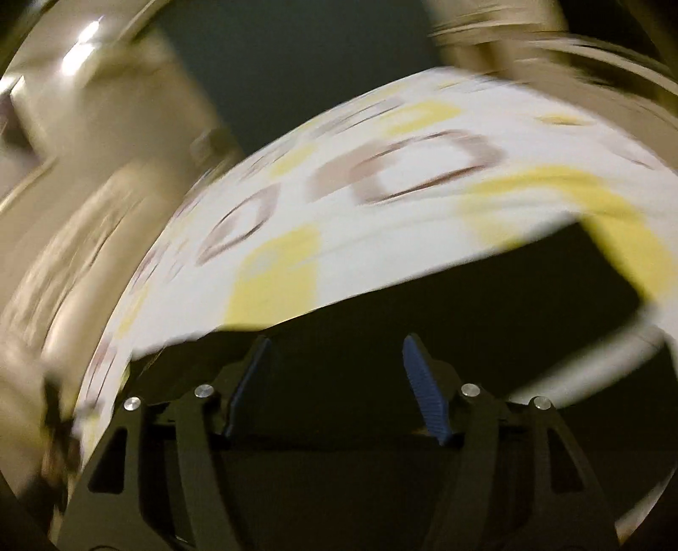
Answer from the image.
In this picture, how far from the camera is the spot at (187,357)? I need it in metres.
0.358 metres
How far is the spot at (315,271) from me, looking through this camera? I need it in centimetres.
33.5 centimetres
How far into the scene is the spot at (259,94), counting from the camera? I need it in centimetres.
221.3 centimetres
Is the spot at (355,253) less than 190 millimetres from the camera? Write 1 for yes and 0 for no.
0
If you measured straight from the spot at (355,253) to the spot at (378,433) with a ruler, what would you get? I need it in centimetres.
20.8 centimetres
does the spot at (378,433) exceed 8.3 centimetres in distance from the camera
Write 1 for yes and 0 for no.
1
